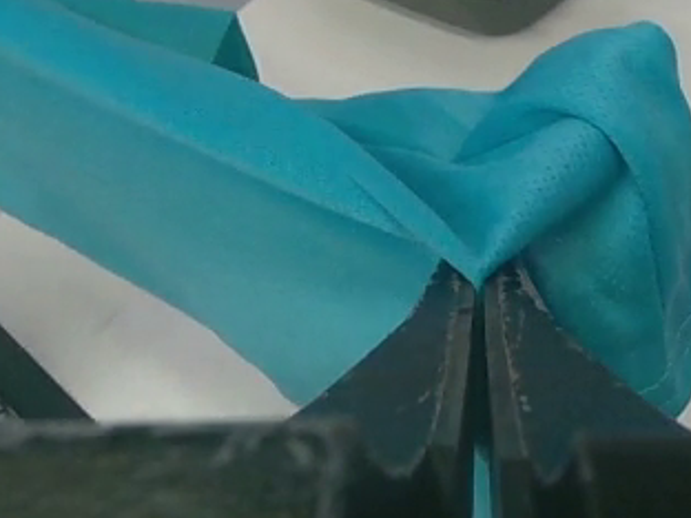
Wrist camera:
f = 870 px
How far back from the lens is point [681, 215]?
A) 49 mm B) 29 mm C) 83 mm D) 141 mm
D) 141 mm
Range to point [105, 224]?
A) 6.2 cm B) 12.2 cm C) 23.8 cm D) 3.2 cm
C) 23.8 cm
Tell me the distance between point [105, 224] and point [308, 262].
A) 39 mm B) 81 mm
B) 81 mm
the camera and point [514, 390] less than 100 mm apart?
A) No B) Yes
B) Yes
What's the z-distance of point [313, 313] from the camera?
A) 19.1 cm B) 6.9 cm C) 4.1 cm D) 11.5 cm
A) 19.1 cm
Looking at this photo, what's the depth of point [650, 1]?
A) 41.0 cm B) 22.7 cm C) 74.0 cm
C) 74.0 cm
